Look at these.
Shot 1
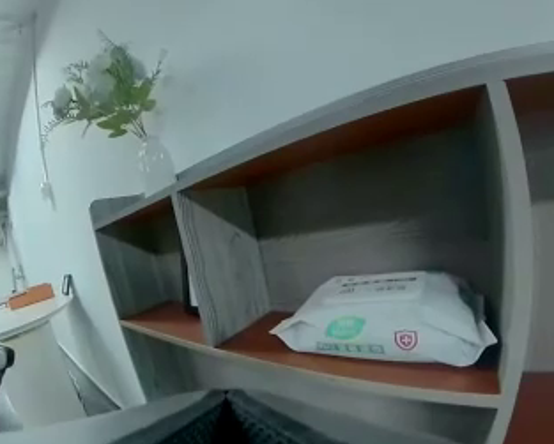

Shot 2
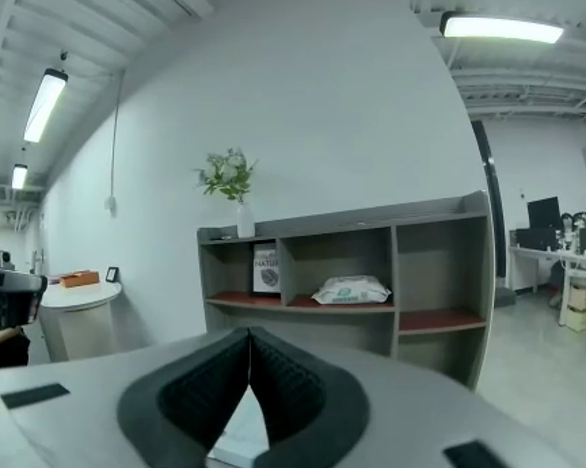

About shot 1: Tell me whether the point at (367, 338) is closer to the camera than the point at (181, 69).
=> Yep.
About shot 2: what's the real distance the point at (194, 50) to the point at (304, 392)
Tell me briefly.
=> Going straight from the point at (194, 50) to the point at (304, 392) covers 1.486 m.
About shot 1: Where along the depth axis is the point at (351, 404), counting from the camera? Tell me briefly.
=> Looking through the camera, the point at (351, 404) is about 0.357 m away.
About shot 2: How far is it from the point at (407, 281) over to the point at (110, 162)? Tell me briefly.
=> The distance of the point at (407, 281) from the point at (110, 162) is about 1.924 m.
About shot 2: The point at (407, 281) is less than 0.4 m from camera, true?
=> Nope.
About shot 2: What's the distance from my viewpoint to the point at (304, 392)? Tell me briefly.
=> The point at (304, 392) has a depth from the camera of 0.068 m.
